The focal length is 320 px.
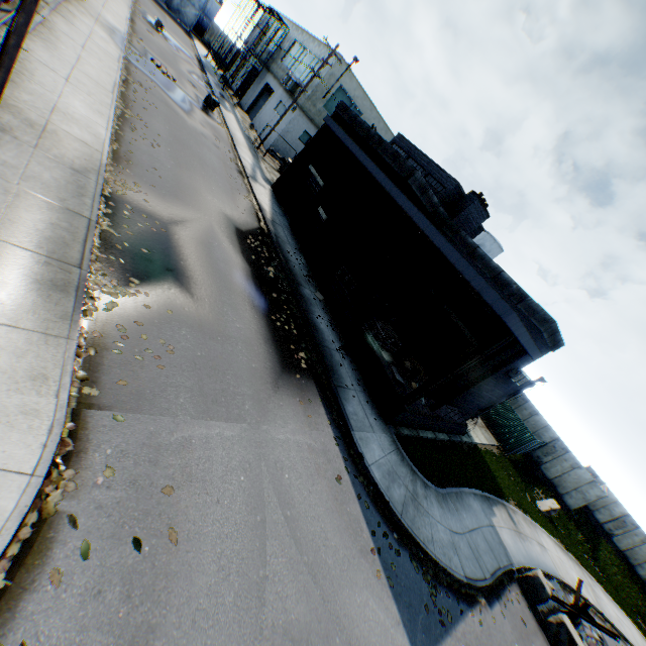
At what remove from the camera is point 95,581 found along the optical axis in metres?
4.02

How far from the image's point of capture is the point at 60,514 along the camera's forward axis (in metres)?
4.18

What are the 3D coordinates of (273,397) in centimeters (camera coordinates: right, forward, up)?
(-137, 884, -203)

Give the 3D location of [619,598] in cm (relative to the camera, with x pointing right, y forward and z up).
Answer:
(2065, 2252, -1917)

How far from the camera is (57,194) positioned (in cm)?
742

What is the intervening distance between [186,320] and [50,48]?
12332 millimetres

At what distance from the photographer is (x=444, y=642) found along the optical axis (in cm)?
776

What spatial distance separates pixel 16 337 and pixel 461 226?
1991 cm

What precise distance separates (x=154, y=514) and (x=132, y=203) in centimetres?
872

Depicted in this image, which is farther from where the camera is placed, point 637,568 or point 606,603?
point 637,568

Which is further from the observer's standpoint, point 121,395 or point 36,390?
point 121,395

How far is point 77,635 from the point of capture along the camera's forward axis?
3646 mm

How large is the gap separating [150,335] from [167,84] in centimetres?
2211

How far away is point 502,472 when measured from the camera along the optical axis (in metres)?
20.5

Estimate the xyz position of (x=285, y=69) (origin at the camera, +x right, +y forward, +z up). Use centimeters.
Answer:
(-390, 3328, 2616)

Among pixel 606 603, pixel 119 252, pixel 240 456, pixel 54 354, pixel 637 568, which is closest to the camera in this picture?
pixel 54 354

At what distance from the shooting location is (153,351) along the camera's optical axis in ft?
22.6

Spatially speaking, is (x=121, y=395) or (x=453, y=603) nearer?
(x=121, y=395)

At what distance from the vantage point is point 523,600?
12.1 m

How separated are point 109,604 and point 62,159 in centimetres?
970

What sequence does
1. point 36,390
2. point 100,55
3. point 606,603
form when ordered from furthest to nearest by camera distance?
1. point 606,603
2. point 100,55
3. point 36,390

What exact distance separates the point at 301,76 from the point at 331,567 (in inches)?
1474

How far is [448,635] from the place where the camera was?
26.3 ft
